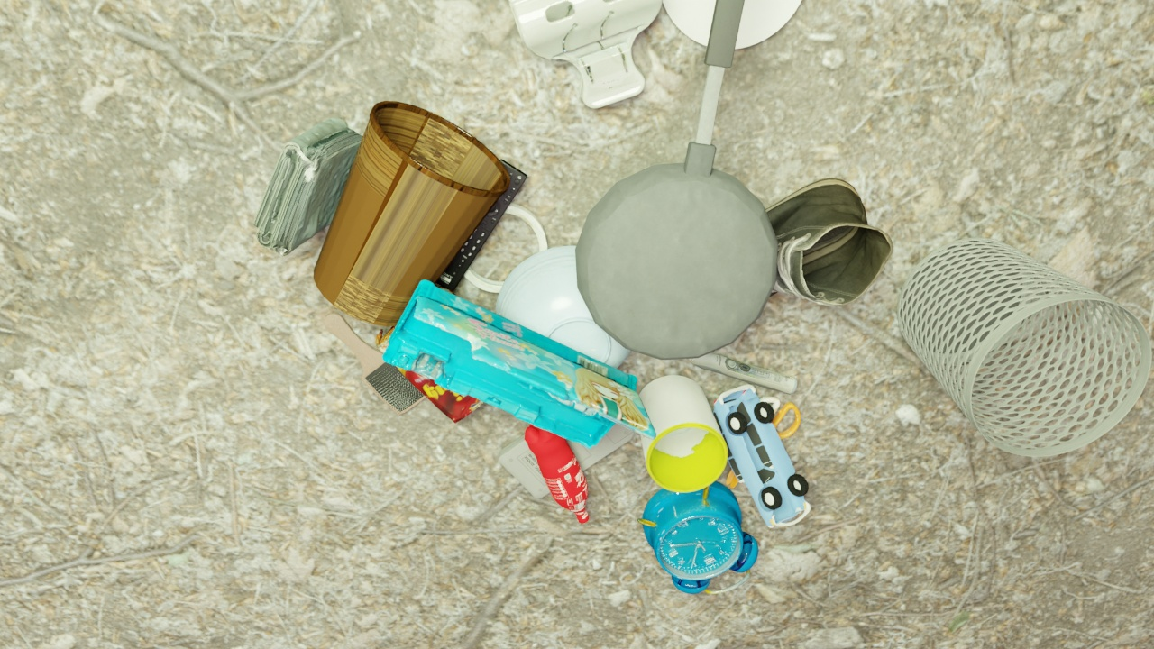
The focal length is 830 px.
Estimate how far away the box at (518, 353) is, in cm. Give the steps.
Edge pixels: (400, 317), (654, 434)
Actual span across the line of sight ≈ 25.0 cm
Span in pixels = √((654 - 400)² + (434 - 317)²) = 280 px
Depth = focal length · actual span / span in pixels = 830 · 25.0 / 280 = 74.1 cm
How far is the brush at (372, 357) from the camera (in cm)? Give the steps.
Edge pixels: (324, 317), (413, 407)
Actual span across the line of sight ≈ 13.3 cm
Span in pixels = √((413 - 324)² + (407 - 317)²) = 127 px
Depth = focal length · actual span / span in pixels = 830 · 13.3 / 127 = 86.9 cm
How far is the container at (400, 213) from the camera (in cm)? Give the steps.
Edge pixels: (446, 119), (370, 324)
Actual span across the line of sight ≈ 19.8 cm
Span in pixels = √((446 - 370)² + (324 - 119)²) = 219 px
Depth = focal length · actual span / span in pixels = 830 · 19.8 / 219 = 75.0 cm
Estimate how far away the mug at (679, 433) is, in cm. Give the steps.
Edge pixels: (683, 376), (683, 492)
Actual span across the line of sight ≈ 12.3 cm
Span in pixels = 492 - 376 = 116 px
Depth = focal length · actual span / span in pixels = 830 · 12.3 / 116 = 88.0 cm
